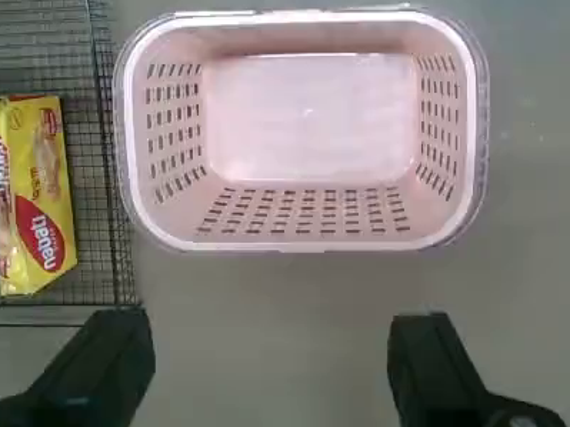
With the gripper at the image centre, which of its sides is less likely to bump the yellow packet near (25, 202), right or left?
right
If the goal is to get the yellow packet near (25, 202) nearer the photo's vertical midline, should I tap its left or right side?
left
